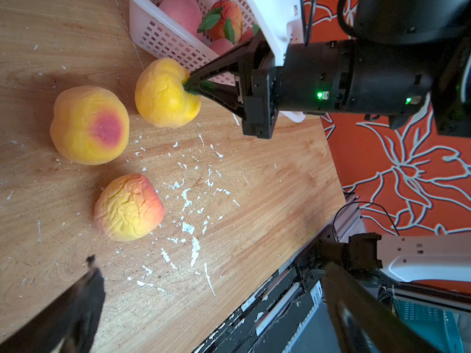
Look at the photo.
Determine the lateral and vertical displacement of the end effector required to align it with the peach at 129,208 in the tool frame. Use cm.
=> Left 7.9 centimetres, down 5.1 centimetres
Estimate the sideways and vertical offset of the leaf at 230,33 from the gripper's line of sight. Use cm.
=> Right 3.9 centimetres, up 10.5 centimetres
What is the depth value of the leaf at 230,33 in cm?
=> About 35.5 centimetres
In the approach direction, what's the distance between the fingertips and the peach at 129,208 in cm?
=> About 10.8 centimetres
